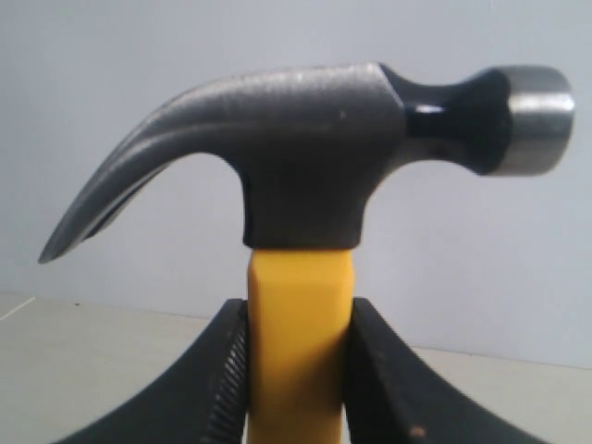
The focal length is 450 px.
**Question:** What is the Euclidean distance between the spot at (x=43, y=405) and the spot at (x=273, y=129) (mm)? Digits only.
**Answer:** 691

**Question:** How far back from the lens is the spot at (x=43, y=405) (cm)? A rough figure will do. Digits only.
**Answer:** 62

